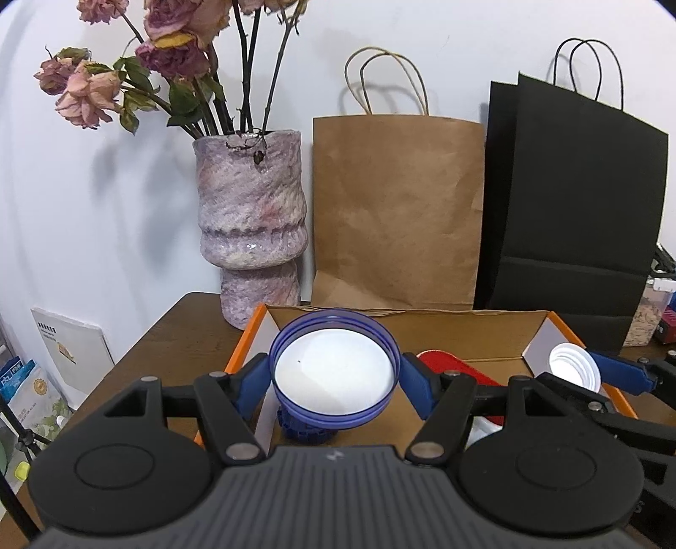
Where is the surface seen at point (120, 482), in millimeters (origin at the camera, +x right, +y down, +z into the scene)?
(-42, 38, 40)

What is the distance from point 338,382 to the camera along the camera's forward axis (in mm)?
145

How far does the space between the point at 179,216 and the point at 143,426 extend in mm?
471

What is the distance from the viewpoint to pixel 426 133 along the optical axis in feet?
1.01

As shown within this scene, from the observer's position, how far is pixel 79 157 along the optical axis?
0.43m

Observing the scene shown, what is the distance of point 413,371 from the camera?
12.6cm

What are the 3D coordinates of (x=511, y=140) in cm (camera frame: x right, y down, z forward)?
(17.8, -14.4, 26.2)

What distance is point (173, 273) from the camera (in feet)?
1.67

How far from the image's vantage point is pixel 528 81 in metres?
0.23

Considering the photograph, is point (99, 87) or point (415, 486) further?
point (99, 87)

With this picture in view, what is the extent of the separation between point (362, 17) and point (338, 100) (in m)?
0.13

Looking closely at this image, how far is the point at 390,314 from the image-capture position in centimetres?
31.6

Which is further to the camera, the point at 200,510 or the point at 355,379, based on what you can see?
the point at 355,379

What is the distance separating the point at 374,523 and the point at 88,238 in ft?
2.36

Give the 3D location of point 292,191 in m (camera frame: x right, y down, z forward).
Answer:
(-0.048, -0.099, 0.332)

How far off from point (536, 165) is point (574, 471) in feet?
1.02

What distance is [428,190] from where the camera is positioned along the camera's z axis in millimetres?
328

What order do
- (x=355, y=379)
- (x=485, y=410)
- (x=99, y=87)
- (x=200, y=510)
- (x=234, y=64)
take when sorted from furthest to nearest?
(x=234, y=64)
(x=99, y=87)
(x=355, y=379)
(x=485, y=410)
(x=200, y=510)

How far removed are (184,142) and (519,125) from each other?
17.53 inches

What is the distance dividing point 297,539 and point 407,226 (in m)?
0.34

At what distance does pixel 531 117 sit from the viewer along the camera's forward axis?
24.0cm

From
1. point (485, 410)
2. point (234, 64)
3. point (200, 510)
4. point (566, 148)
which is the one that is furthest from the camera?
point (234, 64)

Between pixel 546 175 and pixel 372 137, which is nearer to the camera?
pixel 546 175
